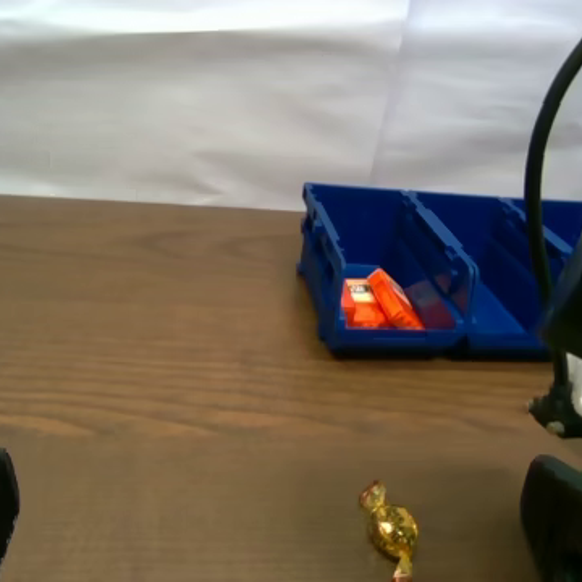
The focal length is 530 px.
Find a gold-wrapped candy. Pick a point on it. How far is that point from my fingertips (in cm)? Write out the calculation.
Where the fingertips would meet: pixel (259, 486), depth ≈ 9.6 cm
Gold-wrapped candy: pixel (393, 526), depth ≈ 26.9 cm
Ahead = object depth - fingertip depth = 26.9 - 9.6 = 17.3 cm
Right of the fingertips ≈ 7.0 cm
Down from the fingertips ≈ 8.5 cm
Total distance = sqrt(ahead^2 + right^2 + down^2) = sqrt(17.3^2 + 7.0^2 + 8.5^2) = 20.5 cm
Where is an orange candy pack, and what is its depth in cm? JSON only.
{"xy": [390, 296], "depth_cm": 42.6}
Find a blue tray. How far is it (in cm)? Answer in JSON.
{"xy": [443, 240], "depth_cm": 40.1}
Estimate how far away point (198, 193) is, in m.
0.598
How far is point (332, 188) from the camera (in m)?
0.475
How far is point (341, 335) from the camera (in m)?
0.375
